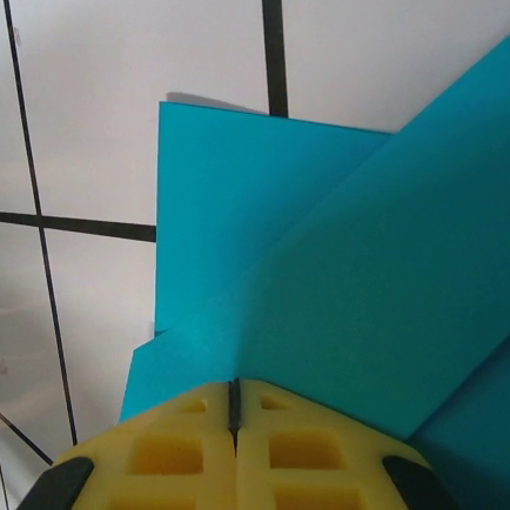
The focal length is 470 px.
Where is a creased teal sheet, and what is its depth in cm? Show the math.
Pixel: (389, 293)
Opposite edges: (310, 212), (456, 385)
Size in pixels = √((456 - 310)² + (385 - 212)²) = 226 px
Real size ≈ 3.2 cm
Distance from the camera = focal length · real size / size in pixels = 470 · 3.2 / 226 = 6.7 cm
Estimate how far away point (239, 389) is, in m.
0.085
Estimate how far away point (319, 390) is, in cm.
7.8
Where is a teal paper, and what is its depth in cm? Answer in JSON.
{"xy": [241, 175], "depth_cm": 8.3}
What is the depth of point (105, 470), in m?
0.061
